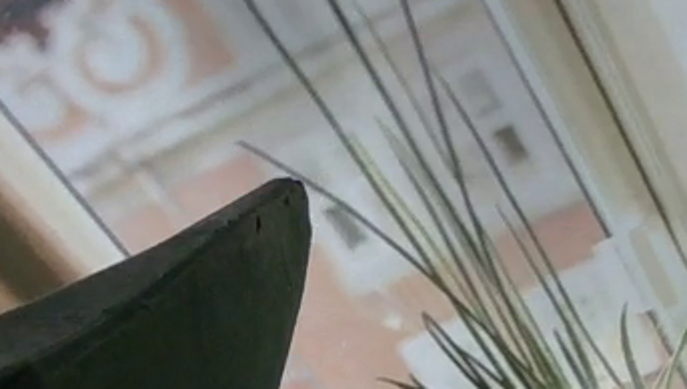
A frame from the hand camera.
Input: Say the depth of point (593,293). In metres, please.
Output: 0.211 metres.
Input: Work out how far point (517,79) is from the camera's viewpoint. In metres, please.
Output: It's about 0.184 metres away.
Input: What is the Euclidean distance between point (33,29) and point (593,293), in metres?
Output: 0.137 metres
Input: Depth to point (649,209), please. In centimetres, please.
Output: Looks like 19.7 centimetres.
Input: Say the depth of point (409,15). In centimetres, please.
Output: 17.9 centimetres.
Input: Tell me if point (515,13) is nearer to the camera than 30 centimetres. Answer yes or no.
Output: Yes
